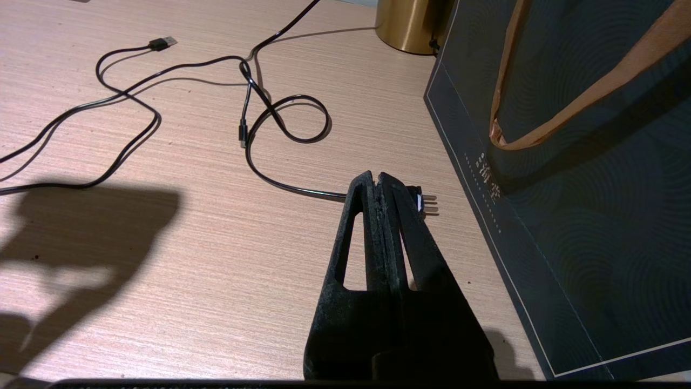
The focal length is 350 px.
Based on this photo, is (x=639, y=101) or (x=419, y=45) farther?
(x=419, y=45)

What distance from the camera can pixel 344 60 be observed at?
448 millimetres

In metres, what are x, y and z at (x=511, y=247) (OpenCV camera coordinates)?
(0.127, 0.040, 0.270)

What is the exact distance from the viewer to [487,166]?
0.958ft

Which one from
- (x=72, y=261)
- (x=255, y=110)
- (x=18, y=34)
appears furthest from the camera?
(x=18, y=34)

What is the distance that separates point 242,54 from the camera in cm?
43.7

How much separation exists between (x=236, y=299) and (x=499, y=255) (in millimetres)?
212

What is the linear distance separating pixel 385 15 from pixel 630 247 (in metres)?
0.407

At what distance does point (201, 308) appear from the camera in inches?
9.97

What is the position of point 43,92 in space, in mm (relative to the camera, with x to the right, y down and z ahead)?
(-328, -111, 371)

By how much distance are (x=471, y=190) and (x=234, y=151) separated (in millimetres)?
231

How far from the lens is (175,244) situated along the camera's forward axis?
0.282m

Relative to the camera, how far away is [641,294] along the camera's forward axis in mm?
172

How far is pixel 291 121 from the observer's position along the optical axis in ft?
1.233

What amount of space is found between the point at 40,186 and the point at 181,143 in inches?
4.76

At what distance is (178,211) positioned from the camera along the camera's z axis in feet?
0.983

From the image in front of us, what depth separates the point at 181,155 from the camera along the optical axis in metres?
0.336

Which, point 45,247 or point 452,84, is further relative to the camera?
point 452,84

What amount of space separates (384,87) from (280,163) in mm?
169

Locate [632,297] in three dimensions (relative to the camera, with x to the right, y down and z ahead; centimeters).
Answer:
(14.6, 5.2, 17.6)

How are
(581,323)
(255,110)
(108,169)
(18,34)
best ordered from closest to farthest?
(581,323), (108,169), (255,110), (18,34)

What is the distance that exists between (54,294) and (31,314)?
0.66 inches
